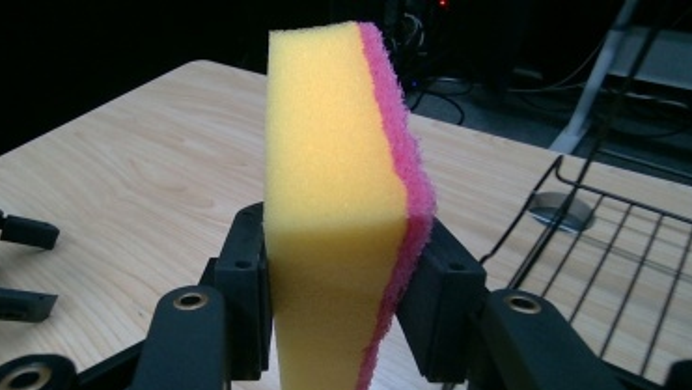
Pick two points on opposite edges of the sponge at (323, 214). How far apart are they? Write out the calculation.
True size ≈ 3.0 cm
Endpoints: (265, 214), (431, 214)
Size in pixels = 431 - 265 = 166 px
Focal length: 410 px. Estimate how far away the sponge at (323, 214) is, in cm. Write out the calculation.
Distance from the camera = focal length · true size / size in pixels = 410 · 3.0 / 166 = 7.4 cm
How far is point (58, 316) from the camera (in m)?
0.303
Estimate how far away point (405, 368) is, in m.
0.247
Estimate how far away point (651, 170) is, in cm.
132.0
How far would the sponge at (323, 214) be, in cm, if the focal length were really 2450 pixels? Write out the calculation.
Distance from the camera = focal length · true size / size in pixels = 2450 · 3.0 / 166 = 44.3 cm
